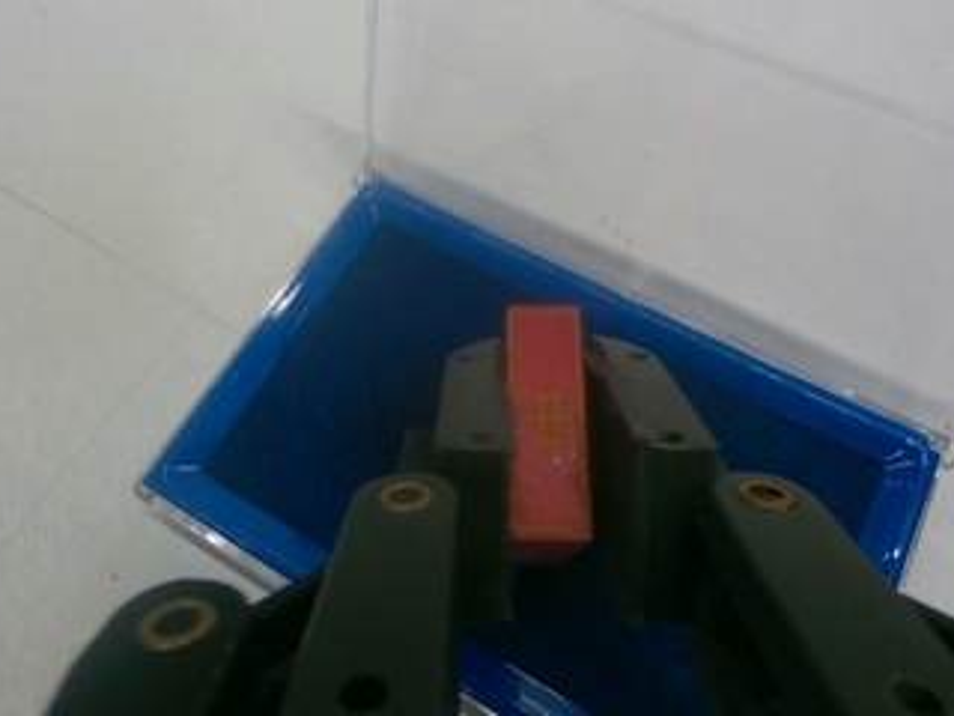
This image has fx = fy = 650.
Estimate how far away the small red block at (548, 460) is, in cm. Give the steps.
Actual size ≈ 3.8 cm
Opposite edges: (543, 304), (552, 555)
Size in the image = √((552 − 543)² + (555 − 304)²) = 251 px
Depth = focal length × actual size / size in the image = 650 × 3.8 / 251 = 9.8 cm
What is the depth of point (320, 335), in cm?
13.8
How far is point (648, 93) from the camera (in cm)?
17.9
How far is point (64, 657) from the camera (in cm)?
13.1
